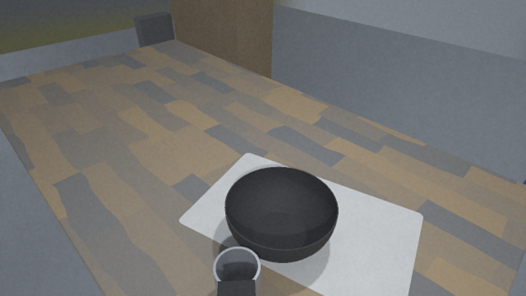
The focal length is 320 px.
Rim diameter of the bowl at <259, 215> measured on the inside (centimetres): 18.0
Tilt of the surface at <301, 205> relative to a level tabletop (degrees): 43
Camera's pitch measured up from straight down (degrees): 54
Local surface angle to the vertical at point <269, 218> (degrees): 89
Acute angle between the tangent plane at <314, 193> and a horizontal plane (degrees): 70
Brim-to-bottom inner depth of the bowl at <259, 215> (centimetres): 7.4
